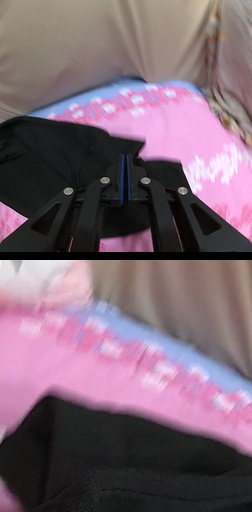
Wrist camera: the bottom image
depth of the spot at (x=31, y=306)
0.484 meters from the camera.

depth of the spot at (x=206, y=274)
0.520 meters from the camera.

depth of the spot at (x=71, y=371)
0.369 meters from the camera.

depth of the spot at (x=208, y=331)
0.621 meters from the camera.

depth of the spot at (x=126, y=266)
0.596 meters from the camera.

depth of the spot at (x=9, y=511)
0.184 meters from the camera.

